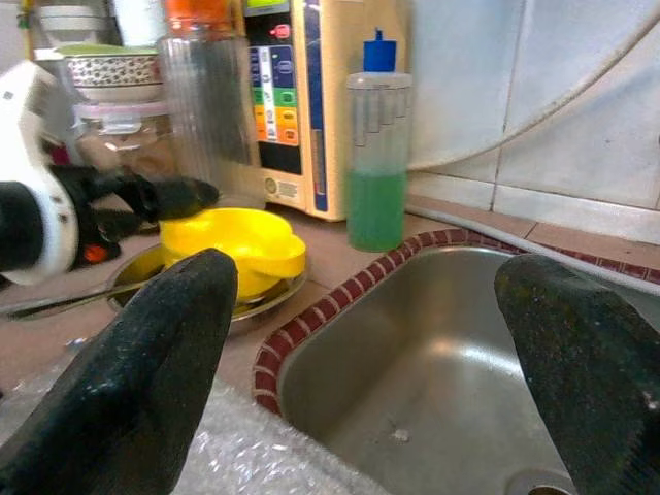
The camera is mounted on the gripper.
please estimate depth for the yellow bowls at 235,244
Estimated at 383mm.
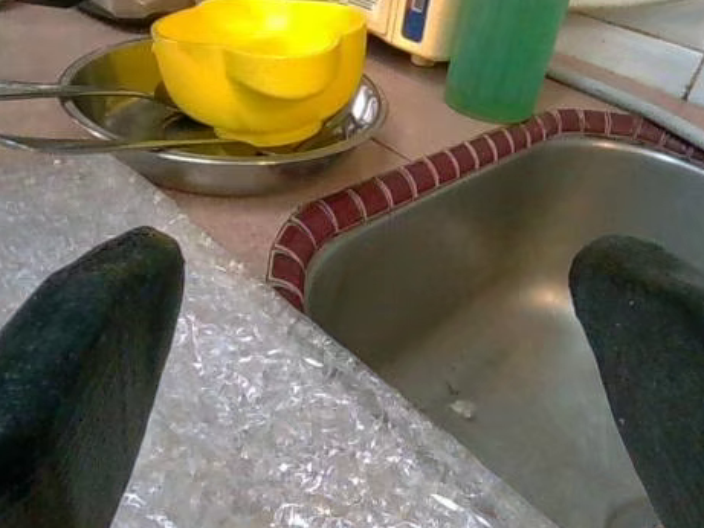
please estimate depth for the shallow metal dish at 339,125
Estimated at 321mm.
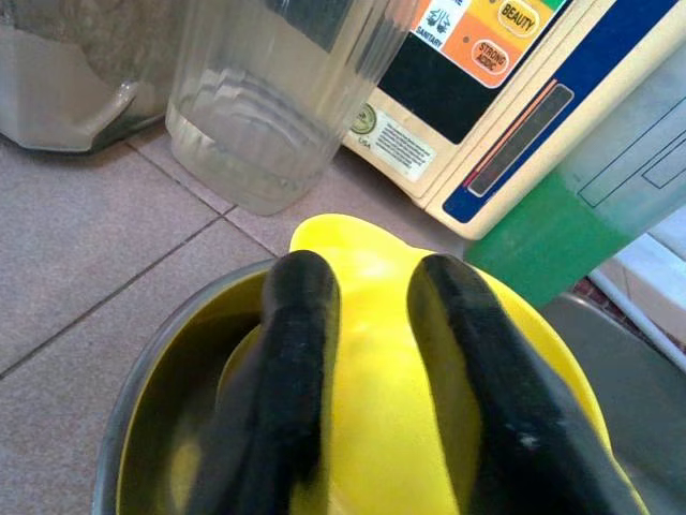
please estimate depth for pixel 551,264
Estimated at 242mm.
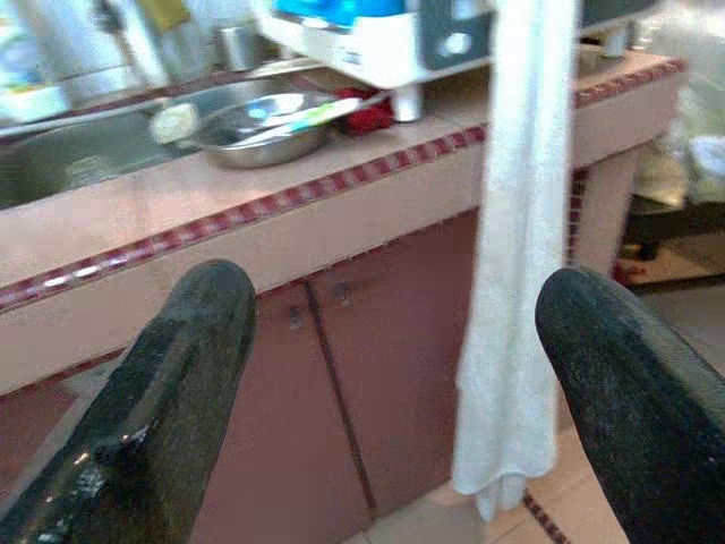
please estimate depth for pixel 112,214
Estimated at 379mm.
